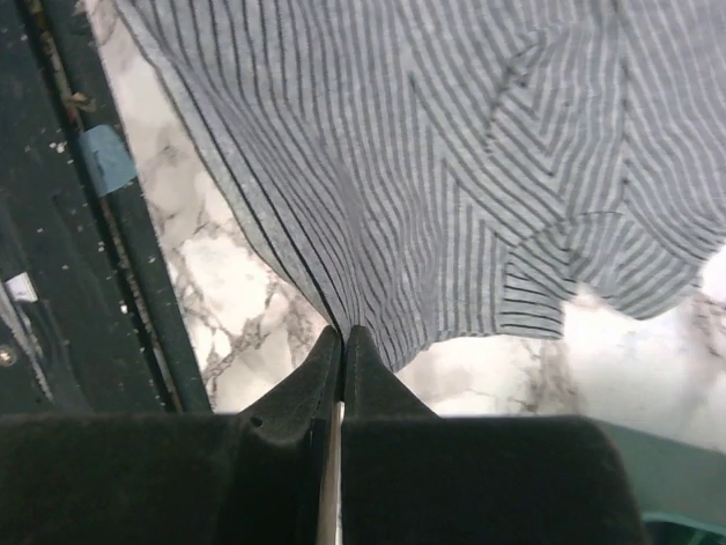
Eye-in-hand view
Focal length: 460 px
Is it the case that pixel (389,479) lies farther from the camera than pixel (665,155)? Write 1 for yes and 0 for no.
0
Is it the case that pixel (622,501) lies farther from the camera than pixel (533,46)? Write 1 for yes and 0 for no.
0
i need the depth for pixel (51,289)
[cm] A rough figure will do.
25
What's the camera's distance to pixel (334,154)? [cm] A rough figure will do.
22
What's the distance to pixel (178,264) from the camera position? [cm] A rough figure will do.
24
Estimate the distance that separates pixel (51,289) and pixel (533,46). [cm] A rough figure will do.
28
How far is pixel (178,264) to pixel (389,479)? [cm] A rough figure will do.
23
